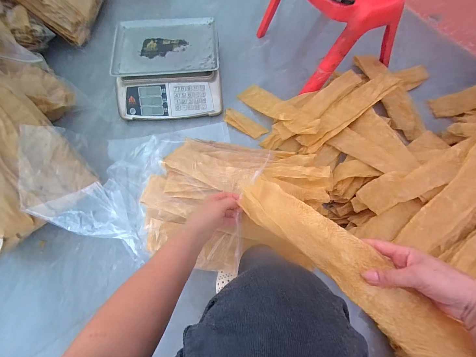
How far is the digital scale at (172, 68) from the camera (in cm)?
74.4
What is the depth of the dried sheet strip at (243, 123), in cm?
73.3
